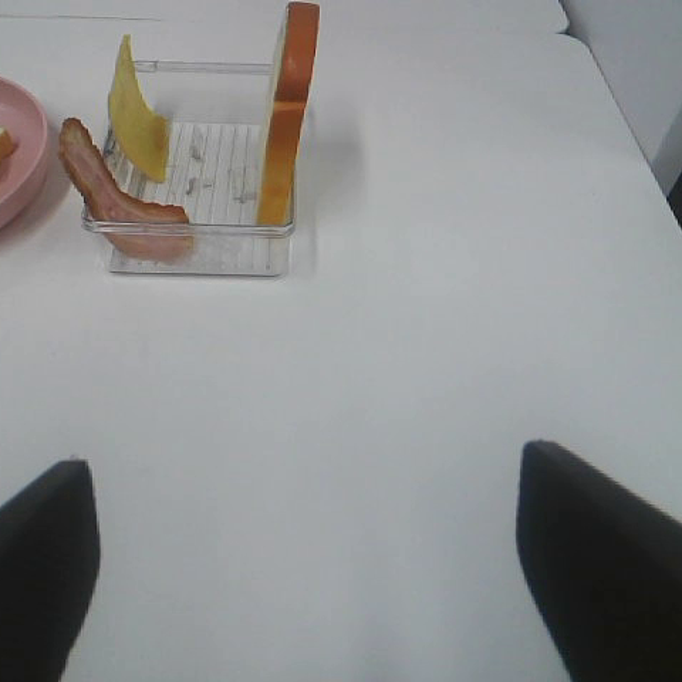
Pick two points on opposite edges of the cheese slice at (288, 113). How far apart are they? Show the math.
Physical size ≈ 2.0 cm
Edge pixels: (269, 111), (303, 116)
Size in the image = √((303 − 269)² + (116 − 111)²) = 34 px
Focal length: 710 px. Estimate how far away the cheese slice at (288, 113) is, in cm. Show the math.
Depth = focal length × physical size ÷ size in the image = 710 × 2.0 ÷ 34 = 41.8 cm
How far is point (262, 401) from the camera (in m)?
0.409
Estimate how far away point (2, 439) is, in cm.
39.0
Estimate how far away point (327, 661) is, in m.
0.321
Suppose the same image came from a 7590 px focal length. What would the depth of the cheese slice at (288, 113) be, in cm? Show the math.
Depth = focal length × physical size ÷ size in the image = 7590 × 2.0 ÷ 34 = 446.5 cm
